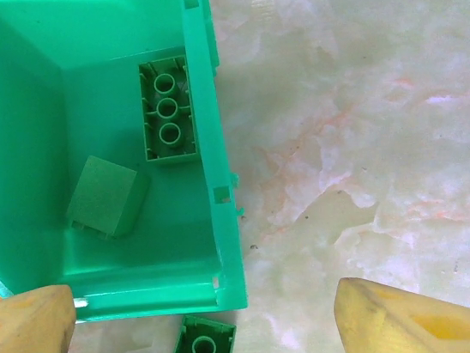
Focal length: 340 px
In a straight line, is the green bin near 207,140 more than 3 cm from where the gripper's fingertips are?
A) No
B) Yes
B
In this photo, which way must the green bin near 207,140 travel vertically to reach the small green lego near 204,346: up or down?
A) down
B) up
A
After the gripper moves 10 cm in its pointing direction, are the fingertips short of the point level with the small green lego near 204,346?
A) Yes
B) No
B
